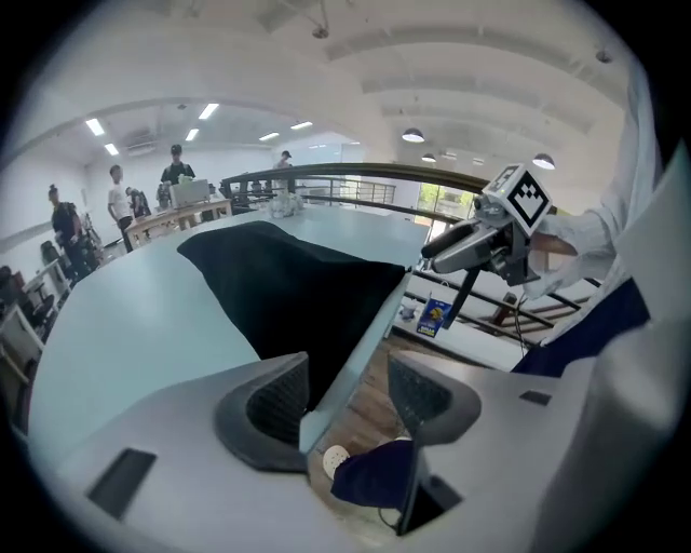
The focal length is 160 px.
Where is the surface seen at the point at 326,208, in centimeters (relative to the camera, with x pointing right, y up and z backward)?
(-10.5, 35.5, -82.9)

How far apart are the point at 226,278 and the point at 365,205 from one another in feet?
3.044

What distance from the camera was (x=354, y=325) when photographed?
0.597 ft

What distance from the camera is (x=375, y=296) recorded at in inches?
8.70

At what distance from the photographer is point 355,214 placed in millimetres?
753

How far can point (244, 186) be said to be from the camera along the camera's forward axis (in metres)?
2.686

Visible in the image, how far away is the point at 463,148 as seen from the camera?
13.091 ft

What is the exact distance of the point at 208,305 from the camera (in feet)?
0.598

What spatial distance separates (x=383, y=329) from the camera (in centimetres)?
17.8

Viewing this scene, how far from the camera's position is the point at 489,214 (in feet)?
0.574

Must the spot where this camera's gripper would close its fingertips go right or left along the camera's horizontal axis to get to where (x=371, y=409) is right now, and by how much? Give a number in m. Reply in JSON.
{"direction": "right", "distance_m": 0.116}

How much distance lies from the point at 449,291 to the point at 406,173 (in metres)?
0.716

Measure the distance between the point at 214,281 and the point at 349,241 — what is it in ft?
1.015

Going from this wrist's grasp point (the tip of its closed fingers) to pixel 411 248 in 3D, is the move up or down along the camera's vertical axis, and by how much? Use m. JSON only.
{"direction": "up", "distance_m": 0.123}

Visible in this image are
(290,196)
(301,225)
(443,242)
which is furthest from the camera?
(290,196)

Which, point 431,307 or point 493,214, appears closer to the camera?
point 493,214

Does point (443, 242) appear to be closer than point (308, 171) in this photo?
Yes

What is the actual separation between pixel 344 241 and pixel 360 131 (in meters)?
5.010

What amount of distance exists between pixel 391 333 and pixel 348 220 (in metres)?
0.823

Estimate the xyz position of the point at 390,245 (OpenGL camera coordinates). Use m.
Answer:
(0.114, 0.078, -0.412)

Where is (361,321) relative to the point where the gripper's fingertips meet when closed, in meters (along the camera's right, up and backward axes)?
(0.010, -0.001, -0.078)

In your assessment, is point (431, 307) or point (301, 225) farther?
point (431, 307)

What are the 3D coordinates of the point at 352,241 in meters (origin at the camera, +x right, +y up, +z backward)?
(0.016, 0.089, -0.417)

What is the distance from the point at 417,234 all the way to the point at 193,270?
628mm

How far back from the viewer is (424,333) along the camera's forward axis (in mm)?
947

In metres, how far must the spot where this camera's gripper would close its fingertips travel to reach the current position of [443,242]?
0.225

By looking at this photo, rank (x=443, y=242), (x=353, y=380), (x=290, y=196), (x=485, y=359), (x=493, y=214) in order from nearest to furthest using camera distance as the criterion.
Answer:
(x=353, y=380)
(x=493, y=214)
(x=443, y=242)
(x=290, y=196)
(x=485, y=359)
